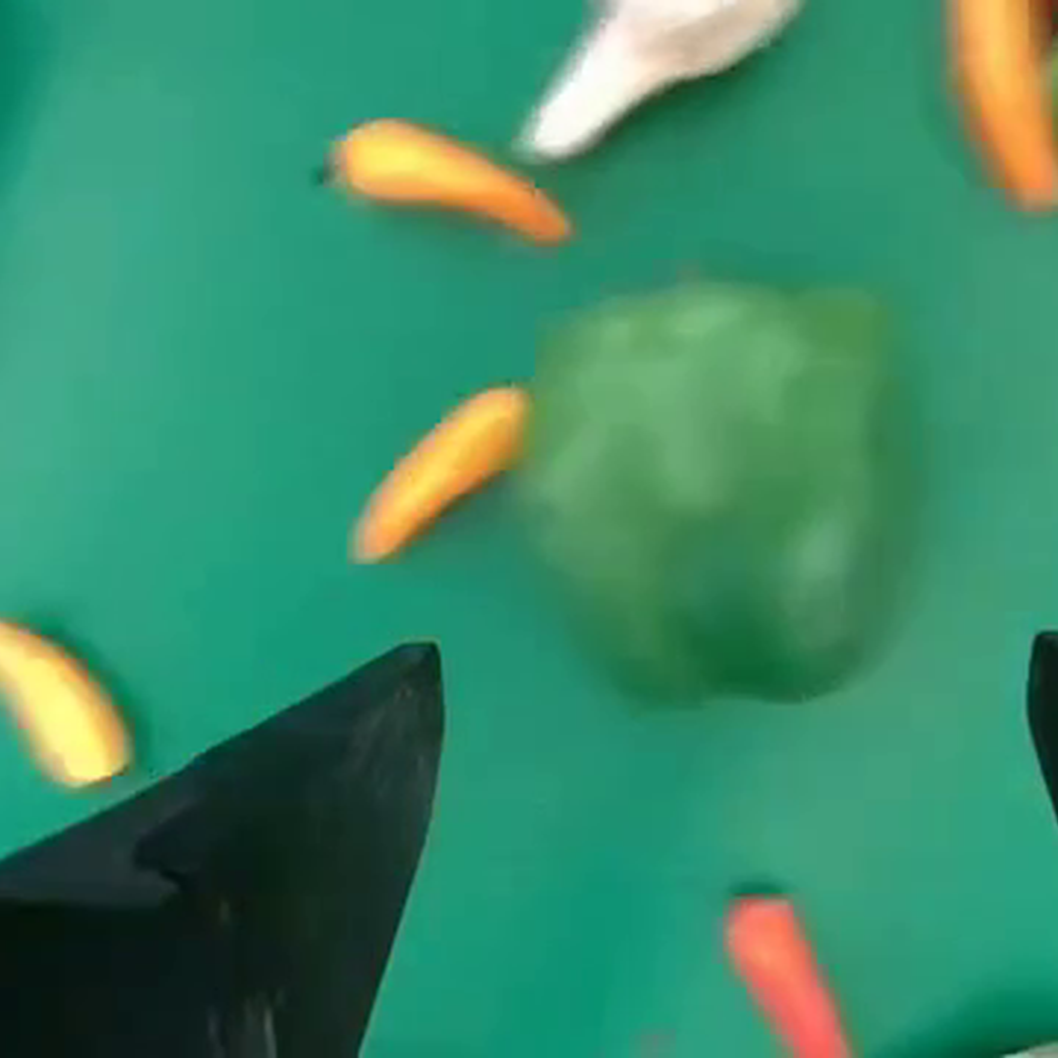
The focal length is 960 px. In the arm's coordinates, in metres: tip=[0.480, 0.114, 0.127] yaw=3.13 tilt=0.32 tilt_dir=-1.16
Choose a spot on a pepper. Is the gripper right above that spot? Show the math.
Pepper: at (718, 471)
Where the gripper would land: (730, 603)
Error right in the image ≈ -0.002 m
Error up in the image ≈ 0.024 m
Image right, in the arm's axes = (cos(yaw), sin(yaw)) = (cos(3.13), sin(3.13)) = (-1.000, 0.012)
Image up, in the arm's axes = (-sin(yaw), cos(yaw)) = (-0.012, -1.000)
Move = error right × image right + error up × image up = -0.002 × (-1.000, 0.012) + 0.024 × (-0.012, -1.000) = (0.002, -0.024) m
Goal = tip + move = (0.480, 0.114) + (0.002, -0.024) = (0.482, 0.090) m
Length of the move = √(0.002² + (-0.024)²) = 0.024 m
Lined up (within 0.02 m)? 0.024 ≥ 0.02, so no
